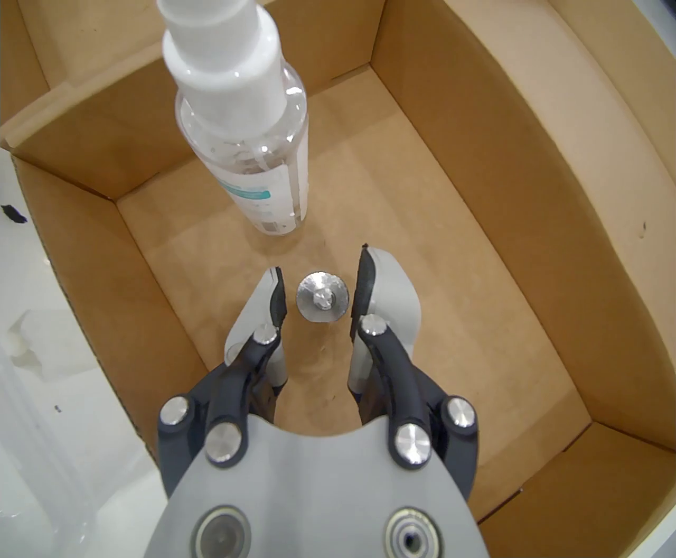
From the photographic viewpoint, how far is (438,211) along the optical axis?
16.9 cm

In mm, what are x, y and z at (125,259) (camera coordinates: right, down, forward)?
(-114, -6, 138)

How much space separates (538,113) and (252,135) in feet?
0.421

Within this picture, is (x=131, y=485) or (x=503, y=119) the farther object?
(x=131, y=485)

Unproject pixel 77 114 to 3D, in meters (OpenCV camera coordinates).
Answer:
(-0.112, -0.069, 0.104)

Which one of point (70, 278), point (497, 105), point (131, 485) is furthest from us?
point (131, 485)

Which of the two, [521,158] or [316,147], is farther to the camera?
[316,147]

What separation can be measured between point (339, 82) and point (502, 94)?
0.351 feet

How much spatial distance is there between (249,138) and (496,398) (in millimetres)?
202

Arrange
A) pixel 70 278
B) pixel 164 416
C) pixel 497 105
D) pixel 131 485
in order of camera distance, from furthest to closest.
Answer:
1. pixel 131 485
2. pixel 497 105
3. pixel 70 278
4. pixel 164 416

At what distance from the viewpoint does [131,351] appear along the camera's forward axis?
0.108 meters

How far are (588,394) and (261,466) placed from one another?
22.4cm

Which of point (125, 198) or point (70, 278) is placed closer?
point (70, 278)

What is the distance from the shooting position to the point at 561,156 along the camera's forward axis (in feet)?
0.349

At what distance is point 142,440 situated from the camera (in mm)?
88

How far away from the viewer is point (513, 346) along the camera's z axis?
16.4cm

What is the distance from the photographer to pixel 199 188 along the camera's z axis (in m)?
0.162

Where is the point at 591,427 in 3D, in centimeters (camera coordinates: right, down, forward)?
(18.7, 11.2, 15.8)

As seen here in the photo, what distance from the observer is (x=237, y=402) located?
6.5 cm

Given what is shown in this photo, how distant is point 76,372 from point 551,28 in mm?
409

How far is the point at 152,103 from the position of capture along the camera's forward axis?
0.120 metres

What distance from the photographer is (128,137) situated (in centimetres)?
12.8
